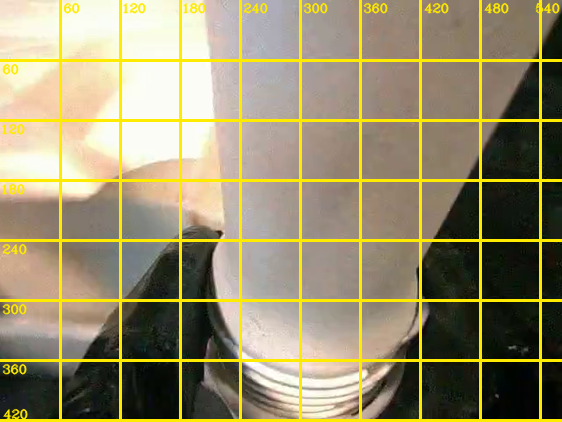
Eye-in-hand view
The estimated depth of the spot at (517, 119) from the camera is 8 inches.
